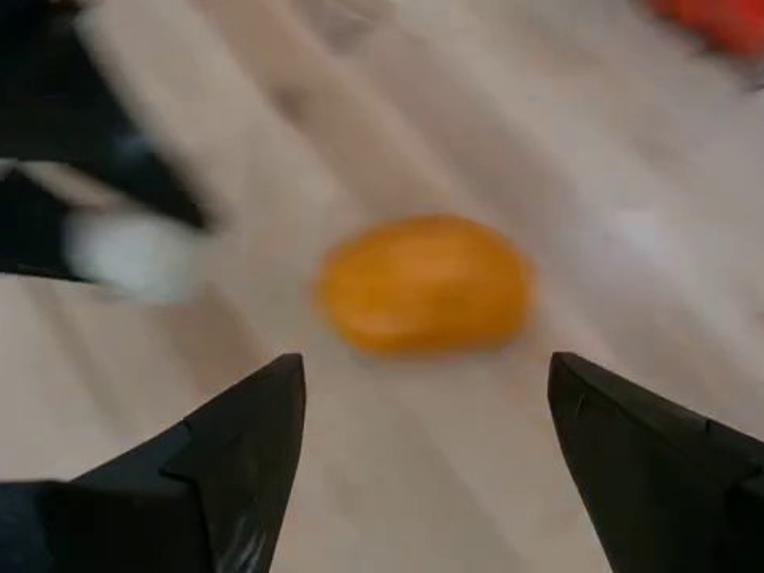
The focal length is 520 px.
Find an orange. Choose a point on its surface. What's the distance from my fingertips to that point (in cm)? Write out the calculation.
Where the fingertips would meet: at (428, 377), depth ≈ 10.9 cm
Orange: at (425, 287), depth ≈ 18.8 cm
Ahead = object depth - fingertip depth = 18.8 - 10.9 = 7.9 cm
Right of the fingertips ≈ 0.7 cm
Down from the fingertips ≈ -1.9 cm
Straight-line distance = √(ahead² + right² + down²) = √(7.9² + 0.7² + (-1.9)²) = 8.2 cm
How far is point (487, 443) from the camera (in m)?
0.23
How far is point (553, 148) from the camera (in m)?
0.24
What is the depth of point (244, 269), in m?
0.28
